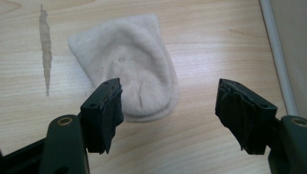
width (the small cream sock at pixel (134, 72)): 0.085 meters
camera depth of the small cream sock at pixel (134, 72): 0.164 meters
